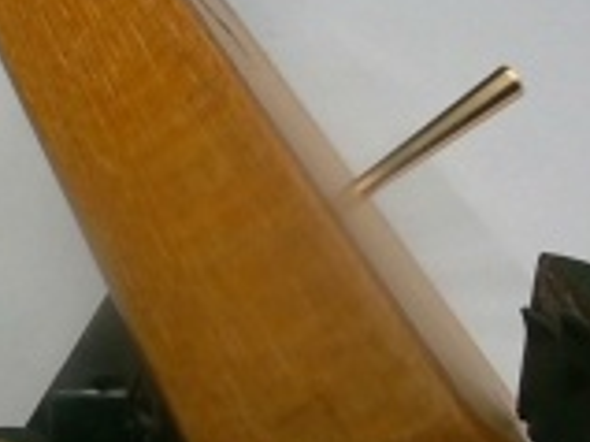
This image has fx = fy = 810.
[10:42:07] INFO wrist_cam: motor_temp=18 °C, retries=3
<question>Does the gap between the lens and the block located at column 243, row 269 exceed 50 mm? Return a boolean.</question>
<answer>True</answer>
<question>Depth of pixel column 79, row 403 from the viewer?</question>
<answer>72 mm.</answer>
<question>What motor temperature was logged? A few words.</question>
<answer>18 °C</answer>
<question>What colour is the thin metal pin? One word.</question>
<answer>Gold</answer>
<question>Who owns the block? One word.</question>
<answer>Unknown</answer>
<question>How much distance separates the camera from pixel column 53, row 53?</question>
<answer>93 mm.</answer>
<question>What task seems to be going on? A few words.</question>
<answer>Gripping or picking up a block</answer>
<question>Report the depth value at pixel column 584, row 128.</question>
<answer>268 mm.</answer>
